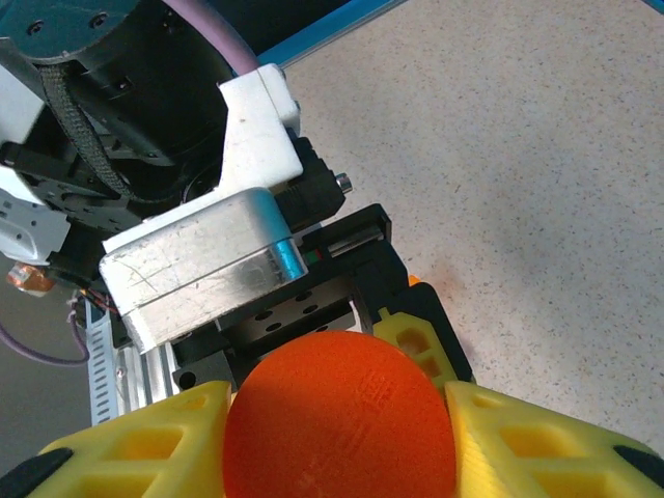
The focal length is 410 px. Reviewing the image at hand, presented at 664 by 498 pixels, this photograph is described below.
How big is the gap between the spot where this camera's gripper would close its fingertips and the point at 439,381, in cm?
5.8

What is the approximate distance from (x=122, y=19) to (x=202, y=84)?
1.49 inches

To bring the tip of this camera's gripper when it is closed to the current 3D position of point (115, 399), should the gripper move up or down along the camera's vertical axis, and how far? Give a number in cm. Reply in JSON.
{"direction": "down", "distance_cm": 15.0}

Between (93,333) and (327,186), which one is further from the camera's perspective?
(93,333)

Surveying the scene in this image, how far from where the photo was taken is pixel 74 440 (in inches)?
2.56

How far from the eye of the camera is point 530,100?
494 mm

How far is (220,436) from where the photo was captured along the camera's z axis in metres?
0.075

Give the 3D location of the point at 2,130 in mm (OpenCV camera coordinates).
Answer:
(-165, -61, 200)

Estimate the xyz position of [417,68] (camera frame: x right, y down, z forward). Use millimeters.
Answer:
(118, -259, 568)

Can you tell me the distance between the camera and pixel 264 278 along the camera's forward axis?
9.0 cm

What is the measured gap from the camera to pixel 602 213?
0.417m

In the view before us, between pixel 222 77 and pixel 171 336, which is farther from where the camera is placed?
pixel 222 77

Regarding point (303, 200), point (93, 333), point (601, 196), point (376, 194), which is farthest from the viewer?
point (93, 333)

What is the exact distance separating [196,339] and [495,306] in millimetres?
340

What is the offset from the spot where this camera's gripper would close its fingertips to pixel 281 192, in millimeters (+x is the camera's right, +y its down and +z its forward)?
(-14, -50, 7)

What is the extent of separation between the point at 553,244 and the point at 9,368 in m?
0.710

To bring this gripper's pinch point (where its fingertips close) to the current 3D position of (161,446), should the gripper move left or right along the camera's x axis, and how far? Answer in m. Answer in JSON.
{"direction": "left", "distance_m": 0.032}

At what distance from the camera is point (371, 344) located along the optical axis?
0.086 metres

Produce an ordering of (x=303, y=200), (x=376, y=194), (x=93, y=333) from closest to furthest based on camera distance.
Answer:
(x=303, y=200), (x=376, y=194), (x=93, y=333)

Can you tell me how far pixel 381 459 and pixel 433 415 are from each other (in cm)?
1.3

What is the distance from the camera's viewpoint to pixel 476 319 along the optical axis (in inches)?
16.32

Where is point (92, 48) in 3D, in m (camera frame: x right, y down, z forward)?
(-0.072, -0.061, 0.119)

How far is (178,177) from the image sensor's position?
182 mm

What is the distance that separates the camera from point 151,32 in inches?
5.06

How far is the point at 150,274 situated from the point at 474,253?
1.319 ft

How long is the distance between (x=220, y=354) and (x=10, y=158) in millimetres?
157

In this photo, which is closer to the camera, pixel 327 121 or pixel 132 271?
pixel 132 271
